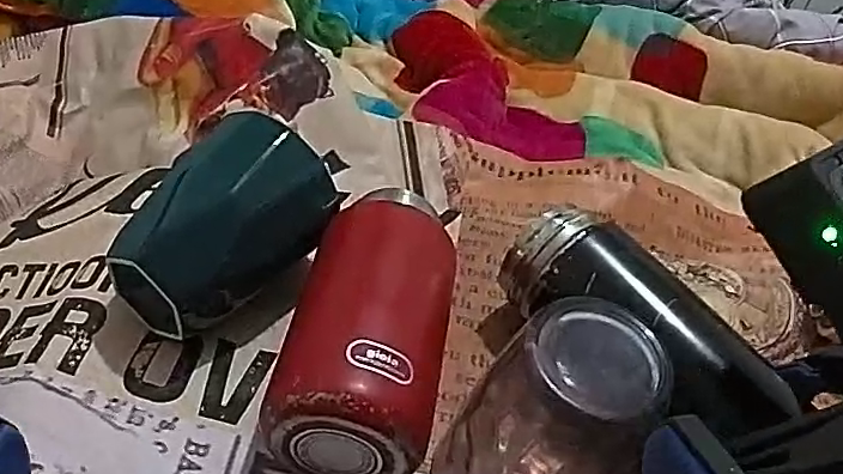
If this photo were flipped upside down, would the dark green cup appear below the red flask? Yes.
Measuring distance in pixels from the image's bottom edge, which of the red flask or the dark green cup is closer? The red flask.
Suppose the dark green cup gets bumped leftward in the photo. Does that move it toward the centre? No.
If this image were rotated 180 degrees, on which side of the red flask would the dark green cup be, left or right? Right.
